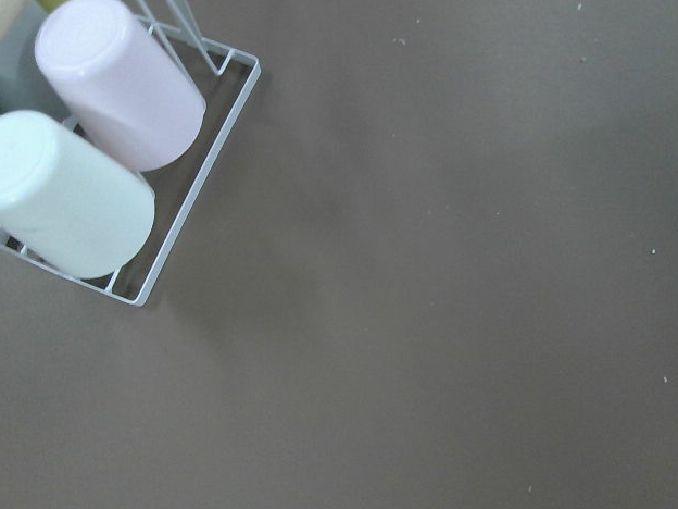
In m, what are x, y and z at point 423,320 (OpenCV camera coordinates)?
(0.065, 0.051, 0.388)

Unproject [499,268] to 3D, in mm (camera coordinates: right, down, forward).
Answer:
(126, 11, 398)

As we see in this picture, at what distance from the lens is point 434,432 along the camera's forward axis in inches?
14.43

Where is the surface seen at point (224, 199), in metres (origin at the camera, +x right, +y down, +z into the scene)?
(-0.095, -0.045, 0.419)

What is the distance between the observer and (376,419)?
0.370m

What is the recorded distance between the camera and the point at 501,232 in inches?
15.96

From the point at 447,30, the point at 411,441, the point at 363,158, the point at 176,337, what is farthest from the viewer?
the point at 447,30

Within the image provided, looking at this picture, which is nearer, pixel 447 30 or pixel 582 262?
pixel 582 262

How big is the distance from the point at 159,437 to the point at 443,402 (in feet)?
0.693

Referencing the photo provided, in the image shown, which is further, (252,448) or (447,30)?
(447,30)

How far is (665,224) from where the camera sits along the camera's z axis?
40.3cm

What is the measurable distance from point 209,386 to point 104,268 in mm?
122

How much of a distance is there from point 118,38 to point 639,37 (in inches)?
16.97

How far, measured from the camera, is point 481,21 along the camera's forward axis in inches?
18.00

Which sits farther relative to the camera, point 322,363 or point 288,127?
point 288,127

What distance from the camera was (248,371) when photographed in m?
0.382

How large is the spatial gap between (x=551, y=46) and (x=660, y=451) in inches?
13.46

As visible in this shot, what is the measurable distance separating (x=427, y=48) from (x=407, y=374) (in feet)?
0.934

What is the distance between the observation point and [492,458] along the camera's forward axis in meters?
0.361

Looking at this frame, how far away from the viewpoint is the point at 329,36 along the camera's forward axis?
45.7 cm

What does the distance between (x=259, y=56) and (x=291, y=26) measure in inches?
1.62

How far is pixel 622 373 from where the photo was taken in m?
0.374

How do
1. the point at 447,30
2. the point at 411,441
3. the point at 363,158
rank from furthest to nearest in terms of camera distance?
the point at 447,30 → the point at 363,158 → the point at 411,441
